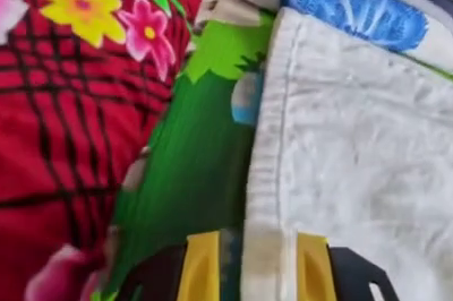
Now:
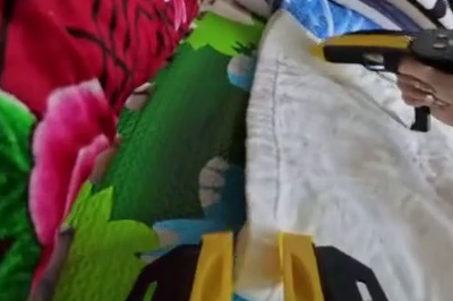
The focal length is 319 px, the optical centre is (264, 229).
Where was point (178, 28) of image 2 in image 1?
[166, 75]
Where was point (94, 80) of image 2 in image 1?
[64, 246]
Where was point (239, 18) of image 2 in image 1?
[245, 19]
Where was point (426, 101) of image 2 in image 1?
moved
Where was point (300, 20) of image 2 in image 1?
[313, 14]
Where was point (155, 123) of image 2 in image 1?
[154, 202]
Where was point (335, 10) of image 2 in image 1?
out of view
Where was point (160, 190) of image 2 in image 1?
hidden
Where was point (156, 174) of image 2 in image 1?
hidden
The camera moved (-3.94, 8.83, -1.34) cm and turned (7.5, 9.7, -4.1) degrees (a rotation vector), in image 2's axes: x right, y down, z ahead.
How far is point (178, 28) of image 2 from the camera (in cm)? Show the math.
In image 1: (166, 75)
Lens distortion: too large to triangulate
Depth by eye ≈ 28.0 cm
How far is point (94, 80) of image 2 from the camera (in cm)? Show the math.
In image 1: (64, 246)
Lens distortion: too large to triangulate
Depth by eye ≈ 13.1 cm
